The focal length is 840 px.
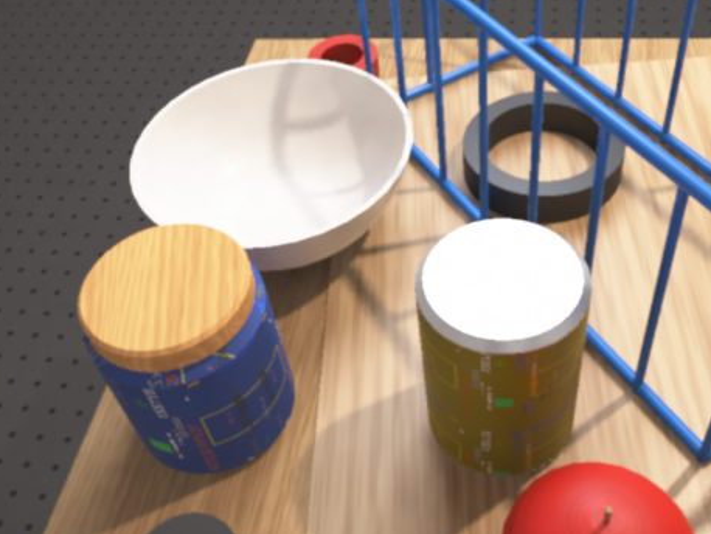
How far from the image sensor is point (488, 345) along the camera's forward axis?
0.331 meters

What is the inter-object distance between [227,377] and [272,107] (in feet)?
0.821

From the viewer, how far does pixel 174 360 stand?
14.18 inches

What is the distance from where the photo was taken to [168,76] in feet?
6.183

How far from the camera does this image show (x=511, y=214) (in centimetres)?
52.1

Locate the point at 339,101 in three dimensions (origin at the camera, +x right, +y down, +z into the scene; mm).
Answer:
(-11, -110, 559)

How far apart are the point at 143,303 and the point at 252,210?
0.187 meters

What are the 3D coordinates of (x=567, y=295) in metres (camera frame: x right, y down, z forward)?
(0.086, 0.012, 0.340)

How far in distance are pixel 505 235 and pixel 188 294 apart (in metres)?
0.143

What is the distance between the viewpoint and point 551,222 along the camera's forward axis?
51.6 centimetres

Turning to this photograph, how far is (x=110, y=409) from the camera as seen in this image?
1.533 ft

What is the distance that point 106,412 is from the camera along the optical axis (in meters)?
0.466

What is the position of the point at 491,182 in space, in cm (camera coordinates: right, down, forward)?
(8.3, -5.2, 51.3)

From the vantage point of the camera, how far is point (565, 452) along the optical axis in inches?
16.31

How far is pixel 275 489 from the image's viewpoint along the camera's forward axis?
42.2 cm

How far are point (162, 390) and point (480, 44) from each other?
0.744ft
